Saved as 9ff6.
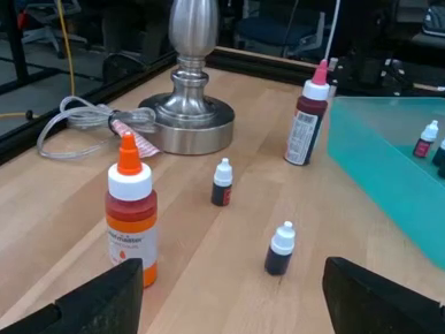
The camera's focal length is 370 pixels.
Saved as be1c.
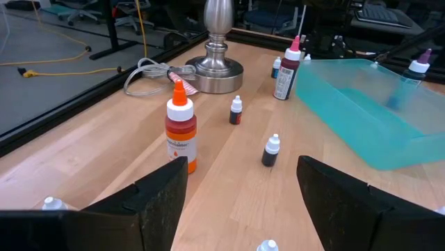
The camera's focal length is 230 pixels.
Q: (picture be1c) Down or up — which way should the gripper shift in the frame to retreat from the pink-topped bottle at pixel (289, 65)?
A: Down.
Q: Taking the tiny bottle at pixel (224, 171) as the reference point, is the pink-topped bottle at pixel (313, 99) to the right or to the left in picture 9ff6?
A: Right.
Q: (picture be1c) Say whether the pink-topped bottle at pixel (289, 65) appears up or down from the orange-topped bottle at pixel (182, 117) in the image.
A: Up.
